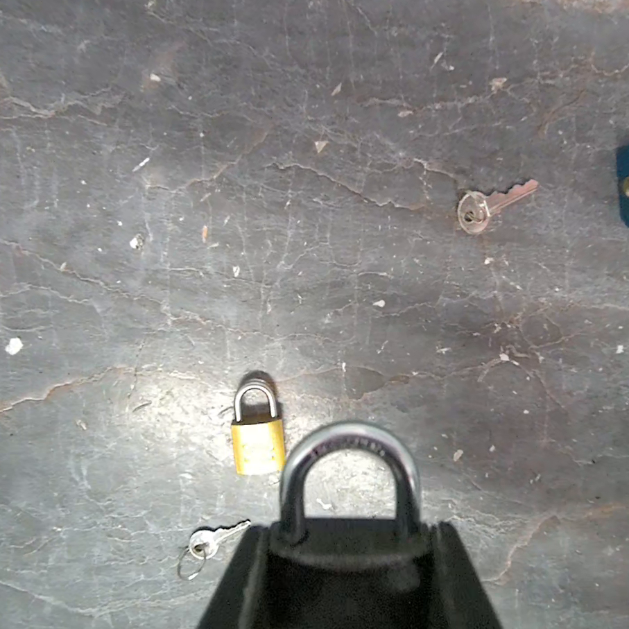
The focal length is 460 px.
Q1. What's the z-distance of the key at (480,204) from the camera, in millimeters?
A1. Around 226 mm.

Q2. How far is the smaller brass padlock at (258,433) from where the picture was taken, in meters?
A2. 0.22 m, roughly.

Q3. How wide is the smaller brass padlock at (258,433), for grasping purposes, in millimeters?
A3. Close to 24 mm.

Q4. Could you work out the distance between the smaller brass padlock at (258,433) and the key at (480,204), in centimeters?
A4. Looks like 15 cm.

